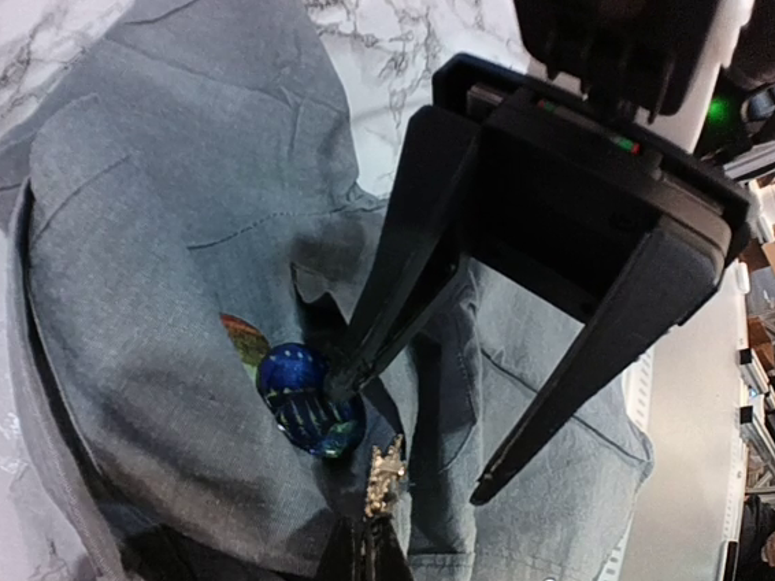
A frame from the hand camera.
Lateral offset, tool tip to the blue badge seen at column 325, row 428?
left 0.5 inches
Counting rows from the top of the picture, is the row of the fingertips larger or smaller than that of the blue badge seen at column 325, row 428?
larger
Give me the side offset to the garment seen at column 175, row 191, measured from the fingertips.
left 3.3 inches
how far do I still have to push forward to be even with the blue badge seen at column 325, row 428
2.0 inches
